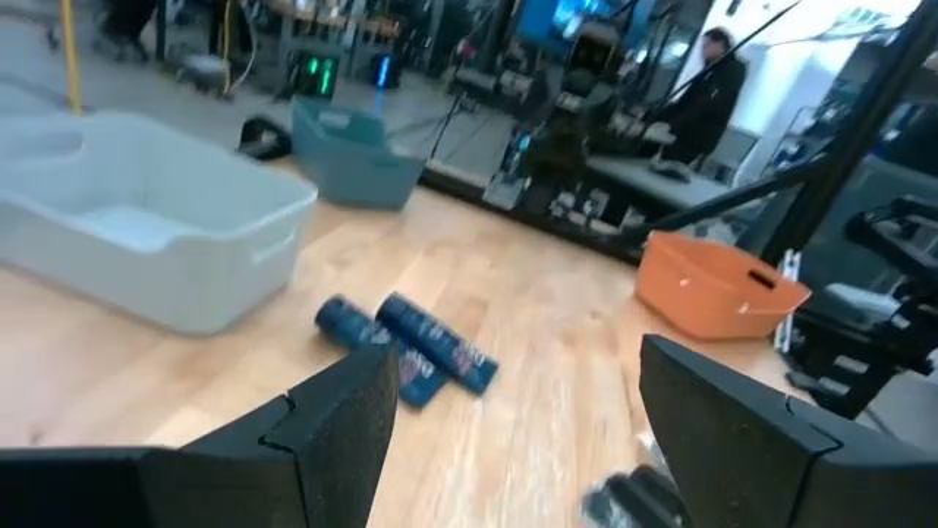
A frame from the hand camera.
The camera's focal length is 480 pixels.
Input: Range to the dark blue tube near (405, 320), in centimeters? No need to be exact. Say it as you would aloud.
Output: Thirty-seven centimetres
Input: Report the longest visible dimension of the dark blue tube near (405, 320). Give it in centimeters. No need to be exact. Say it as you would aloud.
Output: Ten centimetres
